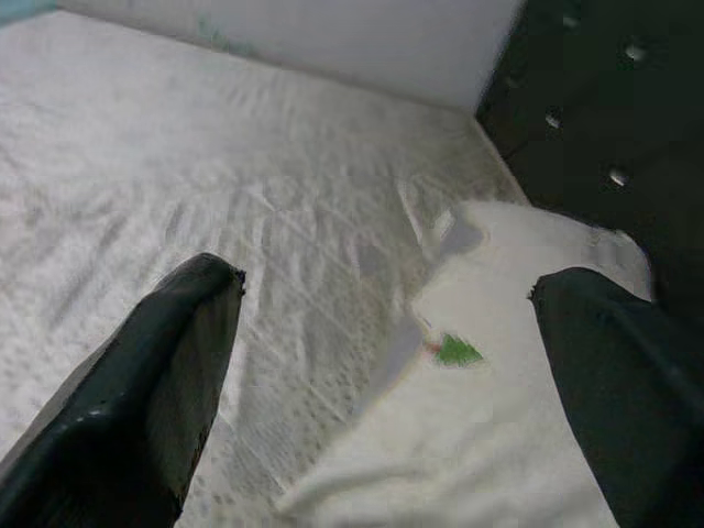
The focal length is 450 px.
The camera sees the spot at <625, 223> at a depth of 75.7cm.
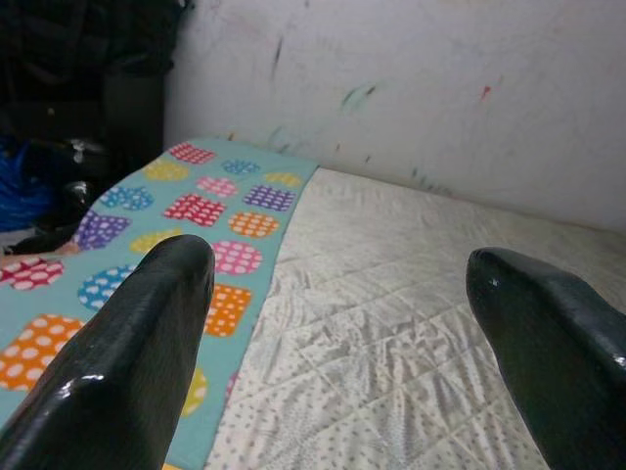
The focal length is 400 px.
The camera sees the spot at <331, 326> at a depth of 72.9cm.
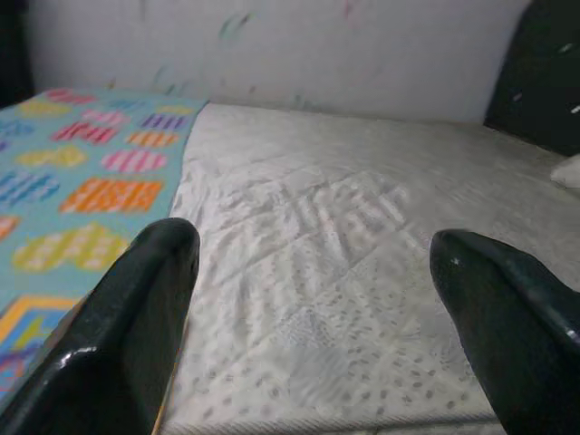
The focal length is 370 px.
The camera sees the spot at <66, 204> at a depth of 57.1cm.
